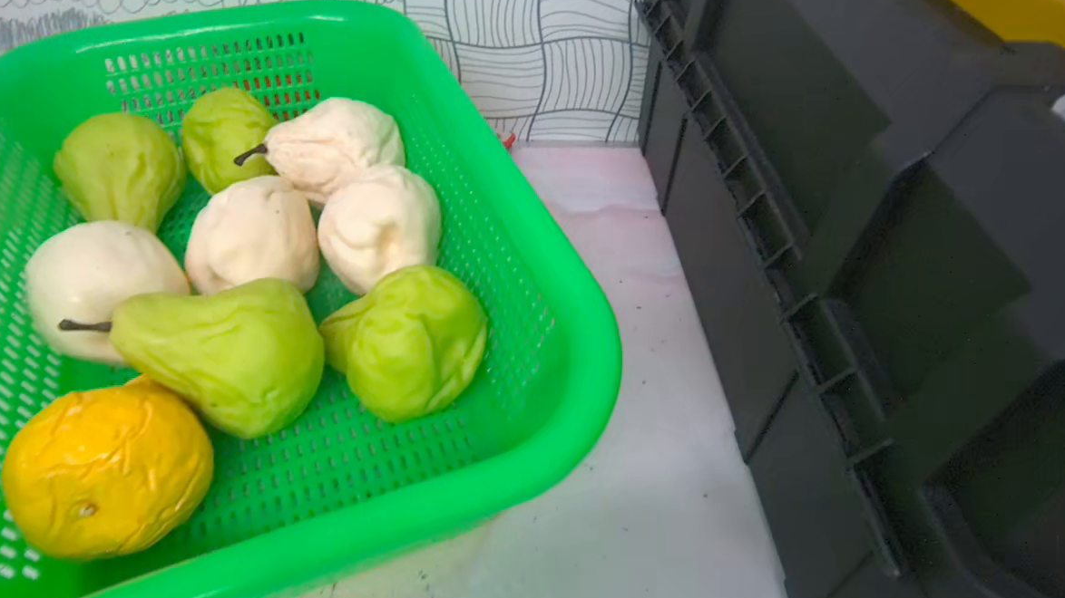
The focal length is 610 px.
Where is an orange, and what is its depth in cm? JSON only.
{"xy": [106, 468], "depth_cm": 22.1}
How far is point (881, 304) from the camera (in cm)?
19.4
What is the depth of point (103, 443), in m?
0.223
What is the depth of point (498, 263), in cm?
28.7
